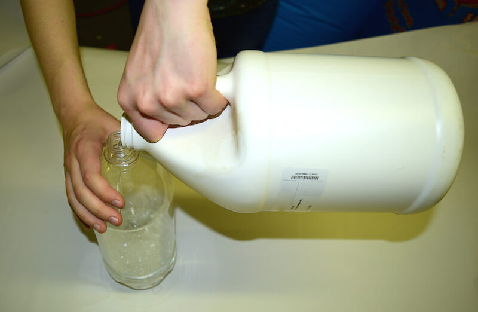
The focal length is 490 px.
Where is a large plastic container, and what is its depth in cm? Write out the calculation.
Pixel: (321, 134)
Edges: (128, 146), (462, 127)
Apparent size = sqrt((462 - 128)^2 + (146 - 127)^2) = 335 px
Physical size ≈ 27.9 cm
Distance = focal length * physical size / apparent size = 490 * 27.9 / 335 = 40.8 cm
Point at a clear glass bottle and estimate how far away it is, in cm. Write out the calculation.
Pixel: (140, 218)
Edges: (118, 131), (145, 288)
Apparent size = sqrt((145 - 118)^2 + (288 - 131)^2) = 159 px
Physical size ≈ 17.4 cm
Distance = focal length * physical size / apparent size = 490 * 17.4 / 159 = 53.6 cm
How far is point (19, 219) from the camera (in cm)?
53.4
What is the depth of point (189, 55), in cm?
35.9
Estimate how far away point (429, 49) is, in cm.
71.4
